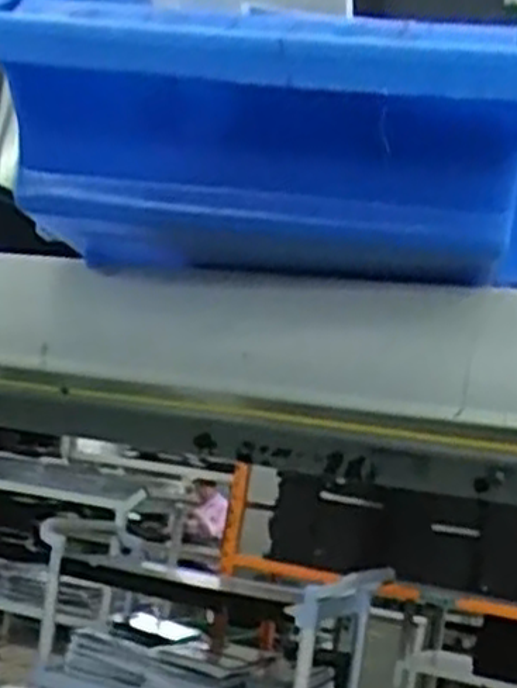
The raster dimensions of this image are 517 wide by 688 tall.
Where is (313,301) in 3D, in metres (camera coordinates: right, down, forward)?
(0.022, -0.016, 0.391)

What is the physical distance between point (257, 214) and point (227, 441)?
70.4 cm

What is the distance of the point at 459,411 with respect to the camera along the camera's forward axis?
0.349 meters

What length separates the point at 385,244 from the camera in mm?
356

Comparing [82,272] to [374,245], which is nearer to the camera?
[374,245]

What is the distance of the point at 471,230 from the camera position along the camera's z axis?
343mm

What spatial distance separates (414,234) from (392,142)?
49 millimetres

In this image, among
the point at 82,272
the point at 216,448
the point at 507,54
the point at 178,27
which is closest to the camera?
the point at 507,54

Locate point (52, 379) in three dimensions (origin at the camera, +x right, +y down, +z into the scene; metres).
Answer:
(-0.089, 0.016, 0.427)

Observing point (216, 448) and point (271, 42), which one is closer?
point (271, 42)

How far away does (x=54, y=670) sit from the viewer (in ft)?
8.790

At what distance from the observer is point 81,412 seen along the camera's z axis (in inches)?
43.40

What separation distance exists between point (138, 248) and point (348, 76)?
0.128m

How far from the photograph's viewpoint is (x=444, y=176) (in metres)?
0.327

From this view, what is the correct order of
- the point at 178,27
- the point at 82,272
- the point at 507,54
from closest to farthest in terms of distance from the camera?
the point at 507,54 < the point at 178,27 < the point at 82,272

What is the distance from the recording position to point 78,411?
1.115 meters

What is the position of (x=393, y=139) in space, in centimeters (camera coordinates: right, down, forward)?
(4.1, -6.1, 30.8)

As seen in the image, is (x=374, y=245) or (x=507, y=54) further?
(x=374, y=245)

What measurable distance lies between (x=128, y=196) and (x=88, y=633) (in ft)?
8.507

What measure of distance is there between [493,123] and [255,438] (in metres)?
0.725

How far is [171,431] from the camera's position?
1.058 metres

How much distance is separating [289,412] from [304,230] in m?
0.073

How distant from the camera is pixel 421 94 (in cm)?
29.5
